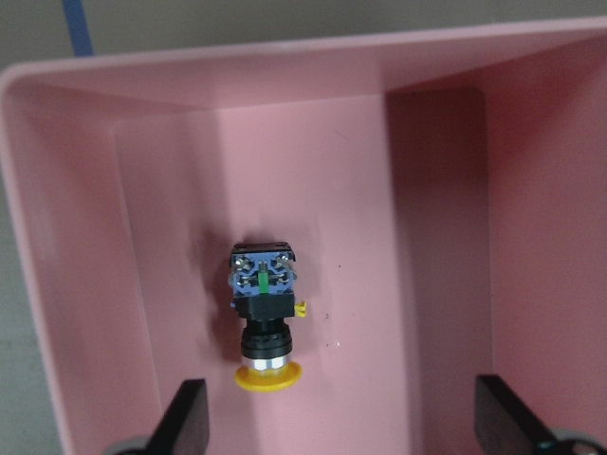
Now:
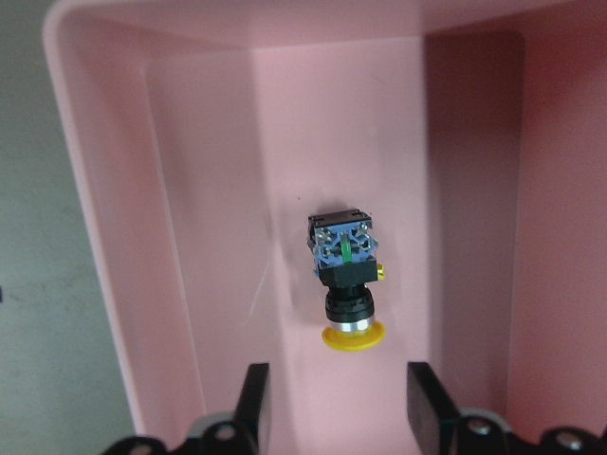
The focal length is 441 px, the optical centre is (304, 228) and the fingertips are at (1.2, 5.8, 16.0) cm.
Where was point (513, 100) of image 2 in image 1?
[478, 151]
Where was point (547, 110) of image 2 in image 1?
[512, 159]
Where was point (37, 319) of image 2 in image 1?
[2, 378]
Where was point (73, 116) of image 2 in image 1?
[15, 173]
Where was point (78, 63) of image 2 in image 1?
[25, 126]
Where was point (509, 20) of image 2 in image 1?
[469, 76]
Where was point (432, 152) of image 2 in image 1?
[399, 203]
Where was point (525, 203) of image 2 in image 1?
[498, 254]
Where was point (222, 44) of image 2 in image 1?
[186, 105]
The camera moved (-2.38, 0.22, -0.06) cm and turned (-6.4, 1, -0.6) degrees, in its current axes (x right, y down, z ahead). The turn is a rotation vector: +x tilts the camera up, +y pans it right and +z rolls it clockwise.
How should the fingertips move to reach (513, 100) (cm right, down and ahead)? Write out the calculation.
Match in image 1: (478, 151)
Lens distortion: small
Corrected for the turn = (478, 151) rotated by (6.4, -1, 0.6) degrees = (475, 102)
Shift in x = 475 - 513 = -38 px
Pixels from centre = 475 - 304 = 171 px
Depth = (focal length * move right - pixels from centre * move ahead) / shift = (441 * (-2.38) - 171 * (-0.06)) / (-38) = (-1049.58 - (-10.26)) / (-38) = -1039.32 / (-38) = 27.4 cm
Right of the camera = (x - centre x) * depth / focal length = (513 - 304) * 27.4 / 441 = 13.0 cm
Down from the camera = (y - centre y) * depth / focal length = (100 - 228) * 27.4 / 441 = -8.0 cm
From the fingertips = (right, down, depth) - fingertips = (13.0, -8.0, 27.4) - (1.2, 5.8, 16.0) = (11.8, -13.8, 11.4) cm
Between the fingers? no
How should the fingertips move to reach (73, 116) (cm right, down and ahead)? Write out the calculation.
Match in image 1: (15, 173)
Lens distortion: small
Corrected for the turn = (15, 173) rotated by (6.4, -1, 0.6) degrees = (-2, 118)
Shift in x = -2 - 73 = -75 px
Pixels from centre = -2 - 304 = -306 px
Depth = (focal length * move right - pixels from centre * move ahead) / shift = (441 * (-2.38) - (-306) * (-0.06)) / (-75) = (-1049.58 - 18.36) / (-75) = -1067.94 / (-75) = 14.2 cm
Right of the camera = (x - centre x) * depth / focal length = (73 - 304) * 14.2 / 441 = -7.4 cm
Down from the camera = (y - centre y) * depth / focal length = (116 - 228) * 14.2 / 441 = -3.6 cm
From the fingertips = (right, down, depth) - fingertips = (-7.4, -3.6, 14.2) - (1.2, 5.8, 16.0) = (-8.6, -9.4, -1.8) cm
Between the fingers? no
